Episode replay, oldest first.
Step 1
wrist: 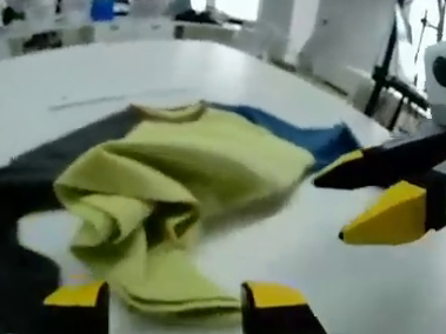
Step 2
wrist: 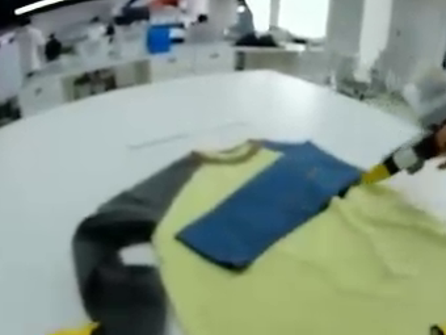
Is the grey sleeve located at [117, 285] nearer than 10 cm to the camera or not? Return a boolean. False
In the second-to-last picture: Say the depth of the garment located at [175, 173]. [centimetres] 17.2 cm
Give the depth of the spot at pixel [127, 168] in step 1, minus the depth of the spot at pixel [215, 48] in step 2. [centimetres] -229.1 cm
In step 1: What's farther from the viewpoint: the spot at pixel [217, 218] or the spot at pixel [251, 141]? The spot at pixel [251, 141]
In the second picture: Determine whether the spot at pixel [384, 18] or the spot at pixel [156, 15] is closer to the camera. The spot at pixel [384, 18]
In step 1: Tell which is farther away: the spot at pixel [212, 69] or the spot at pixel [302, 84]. The spot at pixel [302, 84]
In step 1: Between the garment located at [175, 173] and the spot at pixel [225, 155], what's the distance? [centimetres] 4.2 cm
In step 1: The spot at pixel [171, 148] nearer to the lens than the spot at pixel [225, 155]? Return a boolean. True
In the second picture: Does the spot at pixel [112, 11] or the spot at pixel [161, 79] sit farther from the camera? The spot at pixel [112, 11]
